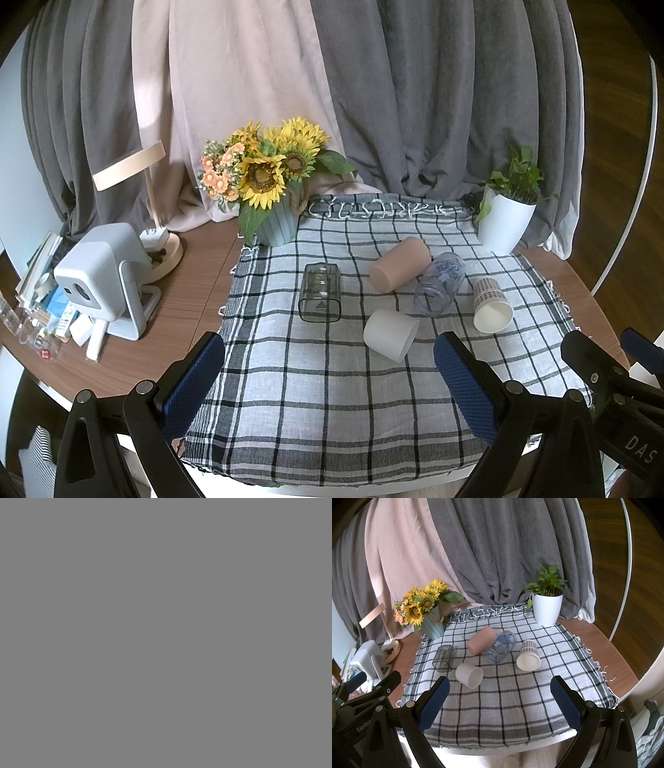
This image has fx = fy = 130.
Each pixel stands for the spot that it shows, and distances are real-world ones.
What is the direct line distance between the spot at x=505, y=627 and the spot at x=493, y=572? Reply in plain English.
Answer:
My estimate is 27.7 centimetres.
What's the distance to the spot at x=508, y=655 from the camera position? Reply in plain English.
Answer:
It's 46.0 centimetres away.
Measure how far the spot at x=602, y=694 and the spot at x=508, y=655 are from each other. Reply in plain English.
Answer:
Roughly 35.9 centimetres.
